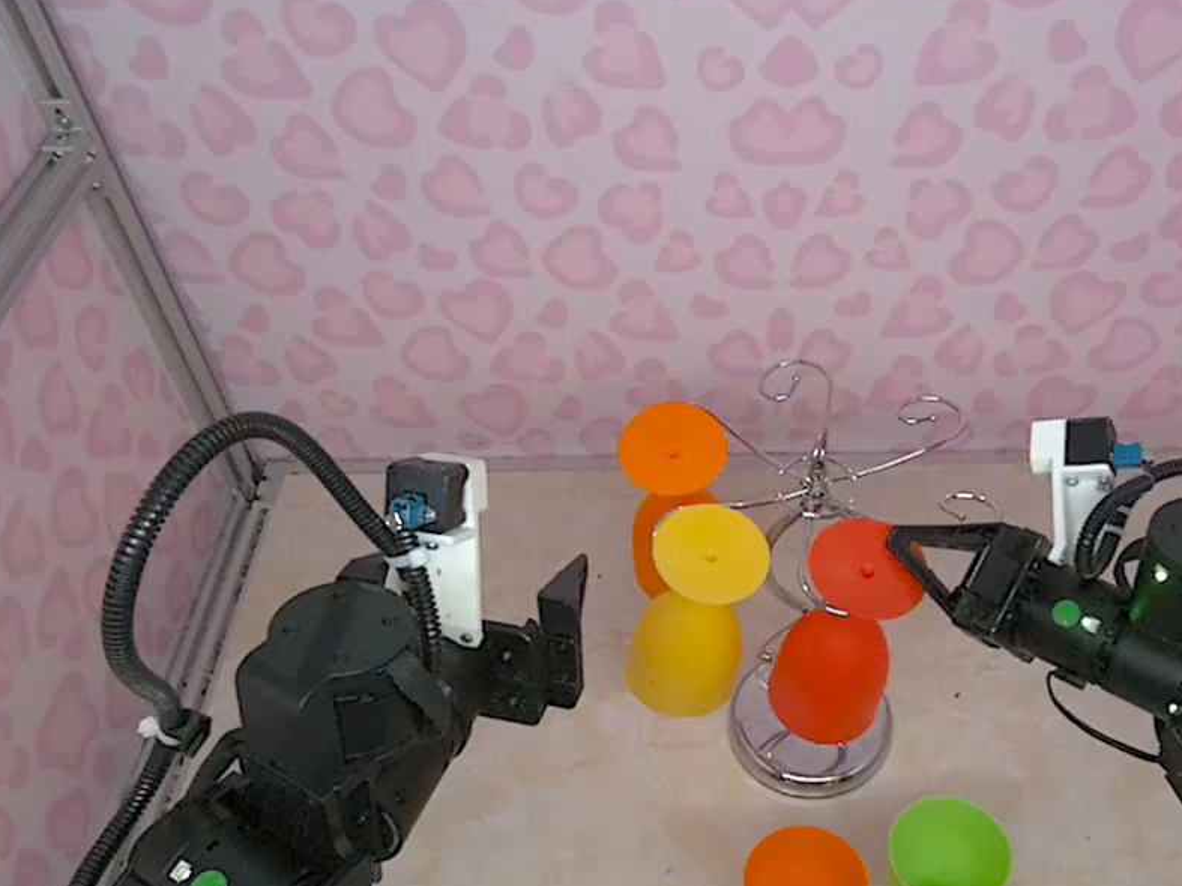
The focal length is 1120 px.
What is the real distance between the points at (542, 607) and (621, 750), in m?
0.461
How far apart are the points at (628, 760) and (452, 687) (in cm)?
47.8
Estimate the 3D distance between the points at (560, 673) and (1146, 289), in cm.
79.1
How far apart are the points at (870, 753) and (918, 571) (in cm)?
33.8
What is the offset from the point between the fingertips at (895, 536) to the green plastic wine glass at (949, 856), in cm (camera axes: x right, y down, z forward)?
5.7, 23.2, 11.3
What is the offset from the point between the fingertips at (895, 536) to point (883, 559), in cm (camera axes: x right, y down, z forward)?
-0.9, 1.4, -0.8
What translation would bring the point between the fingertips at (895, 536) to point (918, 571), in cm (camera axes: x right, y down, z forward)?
1.0, 2.2, -2.3
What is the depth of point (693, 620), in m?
0.792
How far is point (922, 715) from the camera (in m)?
1.025
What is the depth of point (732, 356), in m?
1.163
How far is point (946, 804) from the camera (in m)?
0.783
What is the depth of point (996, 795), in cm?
97.7
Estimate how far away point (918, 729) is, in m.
1.020
